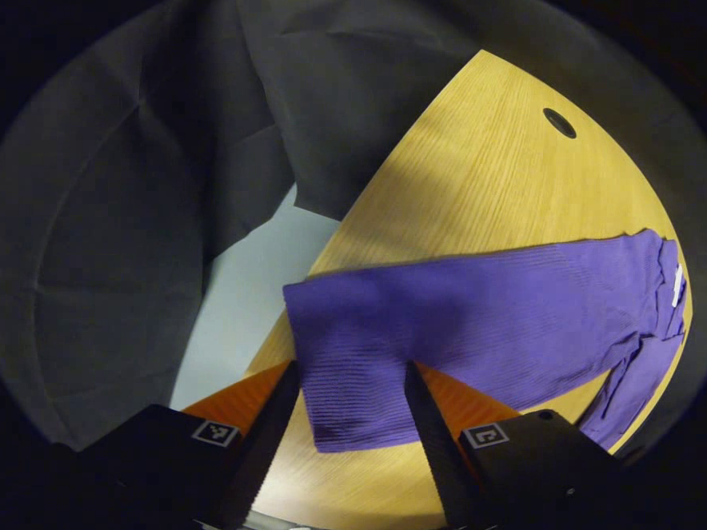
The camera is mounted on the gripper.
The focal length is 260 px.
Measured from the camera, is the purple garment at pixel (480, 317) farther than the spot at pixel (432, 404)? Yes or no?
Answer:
Yes.
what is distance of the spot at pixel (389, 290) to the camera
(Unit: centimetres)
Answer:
Approx. 14.4cm.
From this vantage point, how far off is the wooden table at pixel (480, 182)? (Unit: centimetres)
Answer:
Approx. 16.2cm.
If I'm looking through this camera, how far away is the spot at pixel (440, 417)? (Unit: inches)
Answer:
Approx. 3.2in.
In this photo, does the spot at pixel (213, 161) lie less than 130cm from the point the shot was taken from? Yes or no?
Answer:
Yes.
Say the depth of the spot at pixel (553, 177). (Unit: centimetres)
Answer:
Approx. 16.9cm.
